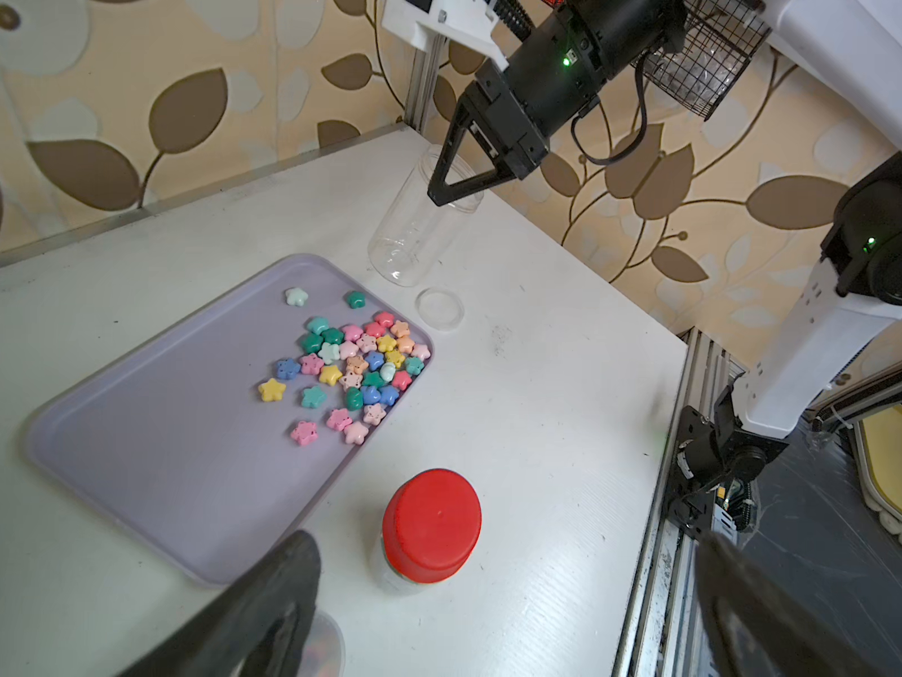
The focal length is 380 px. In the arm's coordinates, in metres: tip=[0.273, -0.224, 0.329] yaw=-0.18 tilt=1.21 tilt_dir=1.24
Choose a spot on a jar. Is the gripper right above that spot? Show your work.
Jar: at (417, 229)
Where the gripper would land: (371, 647)
Gap right in the picture ~ -0.042 m (measured in the arm's xy plane; from this camera angle, the point appears right of the landing spot)
Gap up in the picture ~ 0.290 m
Picture right, in the arm's axes = (cos(yaw), sin(yaw)) = (cos(-0.18), sin(-0.18)) = (0.984, -0.179)
Picture up, in the arm's axes = (-sin(yaw), cos(yaw)) = (0.179, 0.984)
Move = gap right * picture right + gap up * picture up = -0.042 * (0.984, -0.179) + 0.290 * (0.179, 0.984) = (0.011, 0.293) m
Goal = tip + move = (0.273, -0.224) + (0.011, 0.293) = (0.284, 0.069) m
Distance to move = sqrt(0.011**2 + 0.293**2) = 0.293 m
Lined up (within 0.02 m)? 0.293 >= 0.02, so no
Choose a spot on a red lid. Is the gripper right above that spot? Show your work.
Red lid: at (432, 520)
Where the gripper would land: (371, 647)
Gap right in the picture ~ 0.015 m
Gap up in the picture ~ 0.060 m
Picture right, in the arm's axes = (cos(yaw), sin(yaw)) = (cos(-0.18), sin(-0.18)) = (0.984, -0.179)
Picture up, in the arm's axes = (-sin(yaw), cos(yaw)) = (0.179, 0.984)
Move = gap right * picture right + gap up * picture up = 0.015 * (0.984, -0.179) + 0.060 * (0.179, 0.984) = (0.025, 0.056) m
Goal = tip + move = (0.273, -0.224) + (0.025, 0.056) = (0.298, -0.168) m
Distance to move = sqrt(0.025**2 + 0.056**2) = 0.061 m
Lined up (within 0.02 m)? 0.061 >= 0.02, so no
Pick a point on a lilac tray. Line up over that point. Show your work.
Lilac tray: at (166, 440)
Where the gripper would land: (371, 647)
Gap right in the picture ~ -0.209 m
Gap up in the picture ~ 0.133 m
Picture right, in the arm's axes = (cos(yaw), sin(yaw)) = (cos(-0.18), sin(-0.18)) = (0.984, -0.179)
Picture up, in the arm's axes = (-sin(yaw), cos(yaw)) = (0.179, 0.984)
Move = gap right * picture right + gap up * picture up = -0.209 * (0.984, -0.179) + 0.133 * (0.179, 0.984) = (-0.182, 0.168) m
Goal = tip + move = (0.273, -0.224) + (-0.182, 0.168) = (0.091, -0.056) m
Distance to move = sqrt((-0.182)**2 + 0.168**2) = 0.248 m
Already lined up (within 0.02 m)? 0.248 >= 0.02, so no
